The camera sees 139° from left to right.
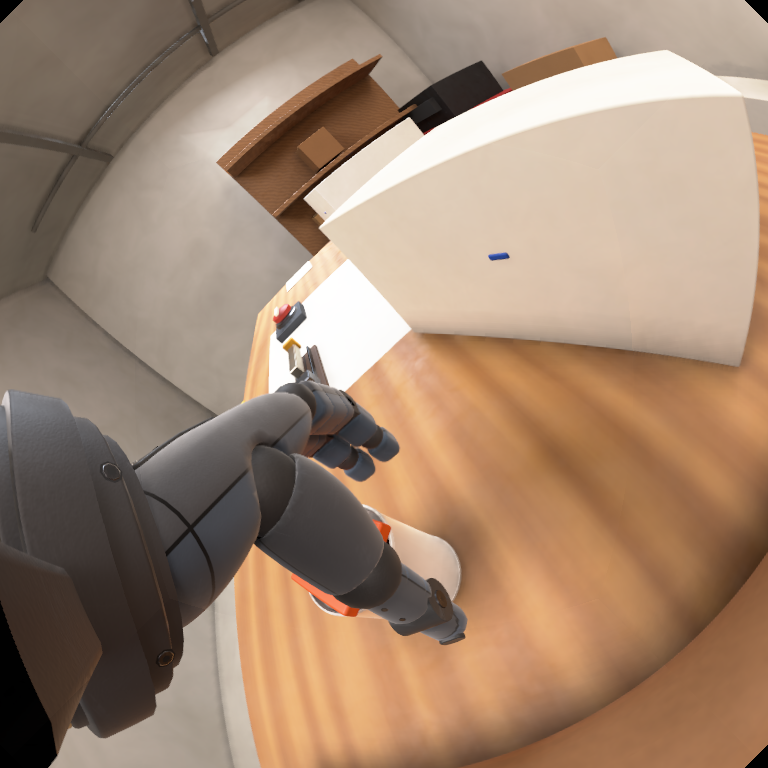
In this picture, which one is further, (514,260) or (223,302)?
(223,302)

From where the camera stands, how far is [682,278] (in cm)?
11.9

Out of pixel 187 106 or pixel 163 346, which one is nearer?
pixel 187 106

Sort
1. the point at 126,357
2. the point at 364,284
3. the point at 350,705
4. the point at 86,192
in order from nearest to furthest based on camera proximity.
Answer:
the point at 350,705 < the point at 364,284 < the point at 86,192 < the point at 126,357

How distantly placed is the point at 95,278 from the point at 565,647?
3463mm

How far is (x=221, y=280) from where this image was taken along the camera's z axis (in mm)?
2412

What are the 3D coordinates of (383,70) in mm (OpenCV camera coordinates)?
(-4, -2773, 1830)

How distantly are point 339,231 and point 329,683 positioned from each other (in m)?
0.422

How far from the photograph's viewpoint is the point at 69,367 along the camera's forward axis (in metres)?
1.627

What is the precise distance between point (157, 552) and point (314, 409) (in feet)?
0.278

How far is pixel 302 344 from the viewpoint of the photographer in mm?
665

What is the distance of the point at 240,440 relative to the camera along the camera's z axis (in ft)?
0.218

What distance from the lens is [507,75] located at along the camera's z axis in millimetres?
983

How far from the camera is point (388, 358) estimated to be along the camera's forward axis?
0.412 meters

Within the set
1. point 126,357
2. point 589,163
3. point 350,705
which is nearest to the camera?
point 589,163

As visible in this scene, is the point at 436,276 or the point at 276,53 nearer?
the point at 436,276

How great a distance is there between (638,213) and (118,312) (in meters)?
3.358

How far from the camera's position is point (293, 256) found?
2522 mm

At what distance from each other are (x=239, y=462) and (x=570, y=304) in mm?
234

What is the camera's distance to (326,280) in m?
0.868

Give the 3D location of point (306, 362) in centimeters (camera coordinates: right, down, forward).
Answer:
(-14.1, -3.9, 56.7)

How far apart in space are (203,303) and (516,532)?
2.942 m

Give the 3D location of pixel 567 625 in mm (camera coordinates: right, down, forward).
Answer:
(107, 140, 125)
